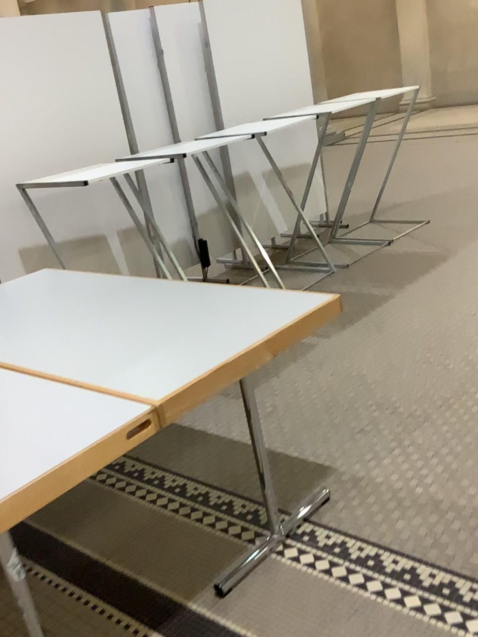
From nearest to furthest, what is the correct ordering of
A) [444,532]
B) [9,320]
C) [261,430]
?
[444,532], [9,320], [261,430]

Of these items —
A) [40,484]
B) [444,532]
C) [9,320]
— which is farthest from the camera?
[9,320]

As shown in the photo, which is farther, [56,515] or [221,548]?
[56,515]

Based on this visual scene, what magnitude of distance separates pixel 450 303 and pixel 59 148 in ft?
8.16

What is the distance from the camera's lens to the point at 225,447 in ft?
10.0

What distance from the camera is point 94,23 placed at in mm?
4426

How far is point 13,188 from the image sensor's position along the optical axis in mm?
4057

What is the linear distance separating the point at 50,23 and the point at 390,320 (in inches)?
102

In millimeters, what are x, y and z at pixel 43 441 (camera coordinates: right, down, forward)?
(-470, 295, 1723)

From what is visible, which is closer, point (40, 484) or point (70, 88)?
point (40, 484)

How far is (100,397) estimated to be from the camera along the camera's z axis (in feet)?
6.21

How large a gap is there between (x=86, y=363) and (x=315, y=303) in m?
0.75

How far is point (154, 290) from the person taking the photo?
2721 millimetres

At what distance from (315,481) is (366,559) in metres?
0.49

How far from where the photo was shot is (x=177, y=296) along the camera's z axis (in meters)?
2.58

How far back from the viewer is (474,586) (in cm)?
202

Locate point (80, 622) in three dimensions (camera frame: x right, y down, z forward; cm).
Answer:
(-48, 92, 215)

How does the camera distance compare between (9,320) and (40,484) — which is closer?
(40,484)

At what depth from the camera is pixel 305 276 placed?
495cm

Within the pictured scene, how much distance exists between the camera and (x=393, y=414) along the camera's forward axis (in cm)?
304

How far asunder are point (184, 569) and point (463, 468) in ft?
3.49

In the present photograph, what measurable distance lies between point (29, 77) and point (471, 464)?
3165 millimetres

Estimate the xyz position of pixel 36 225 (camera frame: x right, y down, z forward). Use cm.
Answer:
(-116, -53, 414)
